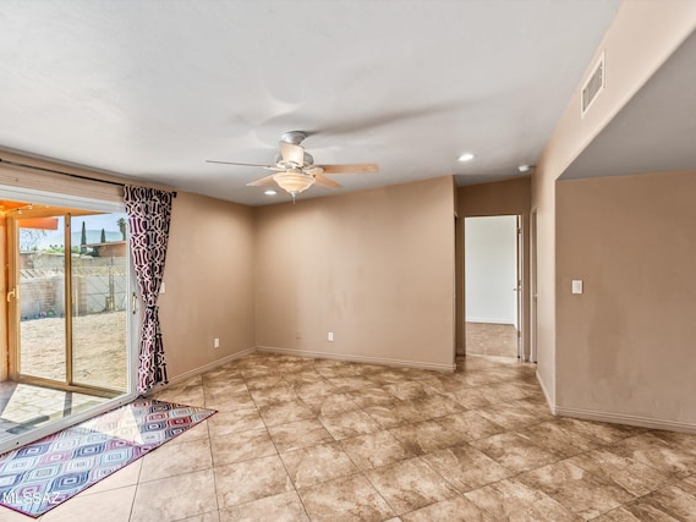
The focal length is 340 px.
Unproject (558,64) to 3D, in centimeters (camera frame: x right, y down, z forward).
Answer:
(113, -106, 185)

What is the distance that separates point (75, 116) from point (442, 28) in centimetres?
230

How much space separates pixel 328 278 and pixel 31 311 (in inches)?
129

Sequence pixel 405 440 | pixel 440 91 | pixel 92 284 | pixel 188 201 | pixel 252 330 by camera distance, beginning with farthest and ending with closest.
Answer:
pixel 252 330 → pixel 188 201 → pixel 92 284 → pixel 405 440 → pixel 440 91

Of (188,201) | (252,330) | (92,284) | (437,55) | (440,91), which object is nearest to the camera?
(437,55)

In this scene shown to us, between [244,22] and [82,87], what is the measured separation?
43.4 inches

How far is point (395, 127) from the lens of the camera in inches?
104

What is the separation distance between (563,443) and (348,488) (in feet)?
5.77

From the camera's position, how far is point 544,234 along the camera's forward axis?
12.0 ft

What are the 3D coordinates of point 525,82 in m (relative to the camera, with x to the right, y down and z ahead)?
(1.05, -1.06, 2.03)

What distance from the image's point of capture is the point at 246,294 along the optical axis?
5465 mm

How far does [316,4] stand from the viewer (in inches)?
52.4

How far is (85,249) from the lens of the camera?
3.47 meters

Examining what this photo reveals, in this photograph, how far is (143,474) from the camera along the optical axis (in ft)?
7.77

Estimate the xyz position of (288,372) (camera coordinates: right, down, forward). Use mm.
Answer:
(-802, 1482, 4531)

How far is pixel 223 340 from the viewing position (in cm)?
494

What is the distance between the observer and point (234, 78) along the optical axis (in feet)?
6.03

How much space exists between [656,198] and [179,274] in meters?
4.98

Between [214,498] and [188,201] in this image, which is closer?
[214,498]

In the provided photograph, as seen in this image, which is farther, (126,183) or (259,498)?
(126,183)

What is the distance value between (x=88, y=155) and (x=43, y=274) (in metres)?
1.20

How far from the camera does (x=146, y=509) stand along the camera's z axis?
204cm

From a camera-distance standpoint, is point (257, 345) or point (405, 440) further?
point (257, 345)
